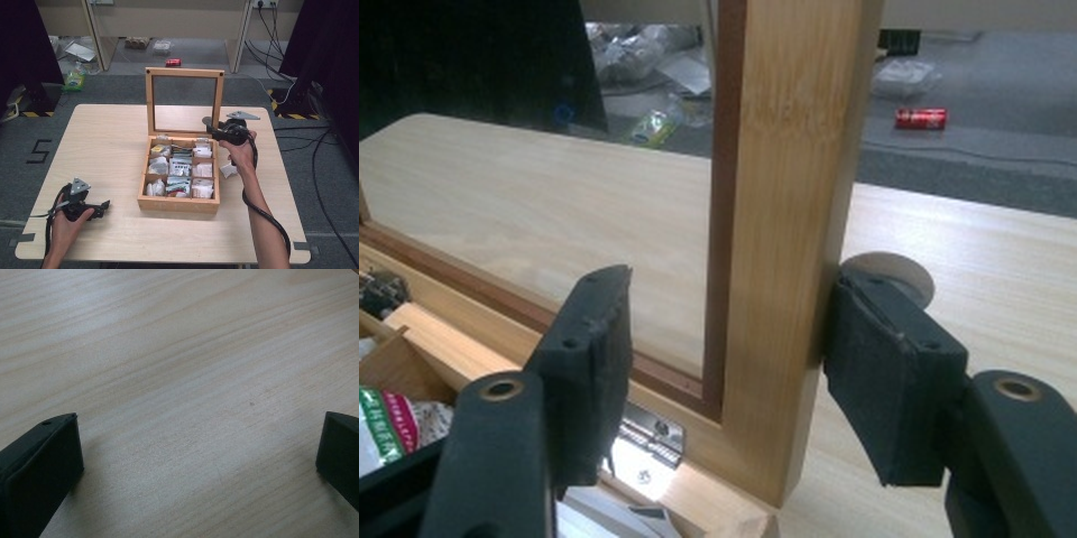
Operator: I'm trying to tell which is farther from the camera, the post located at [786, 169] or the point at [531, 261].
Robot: point at [531, 261]
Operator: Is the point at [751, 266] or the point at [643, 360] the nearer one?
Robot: point at [751, 266]
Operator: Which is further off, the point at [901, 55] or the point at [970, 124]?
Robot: point at [901, 55]
